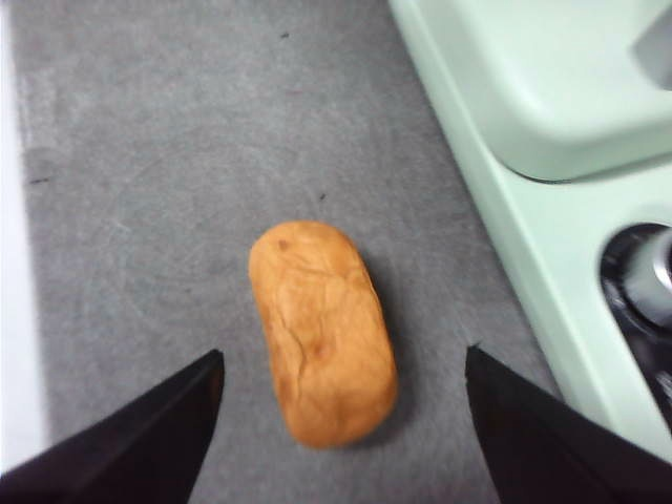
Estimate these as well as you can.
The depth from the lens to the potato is 17 centimetres.
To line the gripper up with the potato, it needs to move 1 centimetre to the left.
